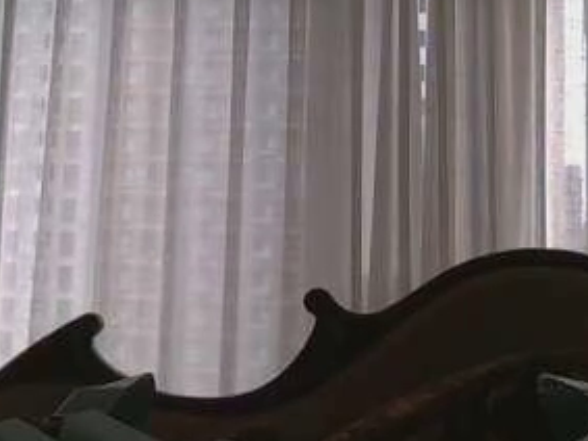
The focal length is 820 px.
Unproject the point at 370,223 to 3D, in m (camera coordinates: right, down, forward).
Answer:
(0.237, 0.009, 2.486)

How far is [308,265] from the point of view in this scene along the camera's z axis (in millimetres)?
2492

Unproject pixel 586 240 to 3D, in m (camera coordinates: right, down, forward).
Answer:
(0.880, 0.059, 2.420)

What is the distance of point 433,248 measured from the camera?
246.9cm

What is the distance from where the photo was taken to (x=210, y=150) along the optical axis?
2.551 meters

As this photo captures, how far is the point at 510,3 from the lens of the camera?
252.2 centimetres

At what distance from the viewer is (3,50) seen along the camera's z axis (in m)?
2.653

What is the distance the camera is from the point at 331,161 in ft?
8.243

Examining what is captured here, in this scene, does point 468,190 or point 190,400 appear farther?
point 468,190

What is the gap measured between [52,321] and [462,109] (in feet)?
4.692

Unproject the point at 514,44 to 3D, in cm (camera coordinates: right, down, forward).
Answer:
(68.9, -54.8, 251.0)

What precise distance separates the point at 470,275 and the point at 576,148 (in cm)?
84.3

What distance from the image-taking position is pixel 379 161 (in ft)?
8.203

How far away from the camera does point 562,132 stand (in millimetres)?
2468

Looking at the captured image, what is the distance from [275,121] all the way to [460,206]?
62.8 cm

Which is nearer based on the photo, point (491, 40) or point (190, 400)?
point (190, 400)

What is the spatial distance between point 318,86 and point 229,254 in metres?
0.593

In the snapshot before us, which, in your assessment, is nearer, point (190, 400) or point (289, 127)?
point (190, 400)

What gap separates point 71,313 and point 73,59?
31.92 inches

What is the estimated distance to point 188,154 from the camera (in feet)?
8.390

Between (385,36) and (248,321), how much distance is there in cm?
98.0
